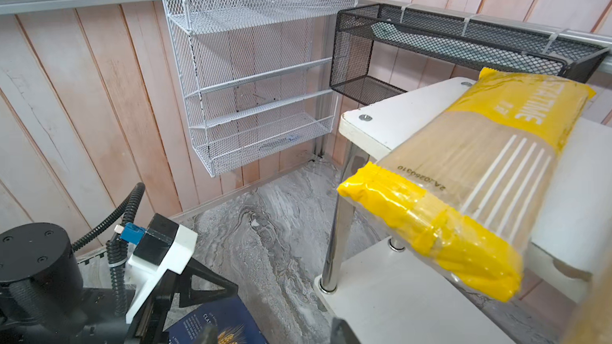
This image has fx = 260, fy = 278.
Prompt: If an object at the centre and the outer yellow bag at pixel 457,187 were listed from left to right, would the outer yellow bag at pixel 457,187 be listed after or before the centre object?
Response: After.

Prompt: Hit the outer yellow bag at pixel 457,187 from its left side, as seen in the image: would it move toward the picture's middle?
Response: No.

